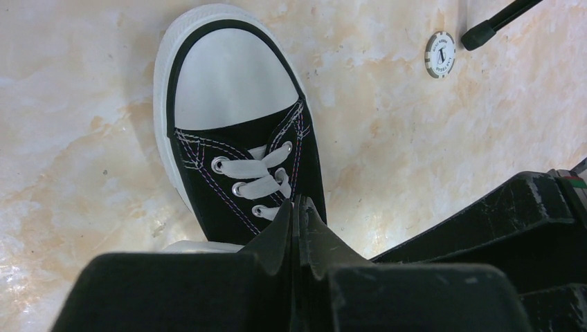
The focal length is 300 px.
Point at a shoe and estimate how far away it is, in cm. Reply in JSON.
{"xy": [237, 146], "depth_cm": 14.5}
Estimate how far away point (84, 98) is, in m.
0.145
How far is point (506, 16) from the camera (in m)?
0.252
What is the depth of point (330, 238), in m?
0.094
